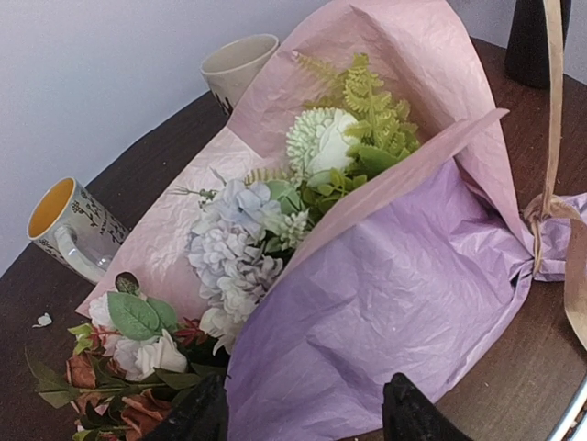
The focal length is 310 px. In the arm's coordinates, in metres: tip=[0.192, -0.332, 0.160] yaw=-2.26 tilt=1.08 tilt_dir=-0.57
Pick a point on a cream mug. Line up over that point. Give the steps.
Cream mug: at (71, 227)
Spot straight below the gripper: (339, 408)
Gap right in the image ≈ -0.256 m
Gap up in the image ≈ 0.144 m
Image right, in the arm's axes = (cos(yaw), sin(yaw)) = (cos(-2.26), sin(-2.26)) = (-0.636, -0.772)
Image up, in the arm's axes = (-sin(yaw), cos(yaw)) = (0.772, -0.636)
Move = gap right × image right + gap up × image up = -0.256 × (-0.636, -0.772) + 0.144 × (0.772, -0.636) = (0.274, 0.106) m
Goal = tip + move = (0.192, -0.332) + (0.274, 0.106) = (0.466, -0.226) m
Length of the move = √(0.274² + 0.106²) = 0.294 m
Lined up before moving (within 0.02 m)? 0.294 ≥ 0.02, so no
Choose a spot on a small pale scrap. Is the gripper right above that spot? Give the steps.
Small pale scrap: at (43, 321)
Spot straight below the gripper: (339, 408)
Gap right in the image ≈ -0.408 m
Gap up in the image ≈ 0.072 m
Image right, in the arm's axes = (cos(yaw), sin(yaw)) = (cos(-2.26), sin(-2.26)) = (-0.636, -0.772)
Image up, in the arm's axes = (-sin(yaw), cos(yaw)) = (0.772, -0.636)
Move = gap right × image right + gap up × image up = -0.408 × (-0.636, -0.772) + 0.072 × (0.772, -0.636) = (0.315, 0.269) m
Goal = tip + move = (0.192, -0.332) + (0.315, 0.269) = (0.507, -0.063) m
Length of the move = √(0.315² + 0.269²) = 0.414 m
Lined up (within 0.02 m)? 0.414 ≥ 0.02, so no
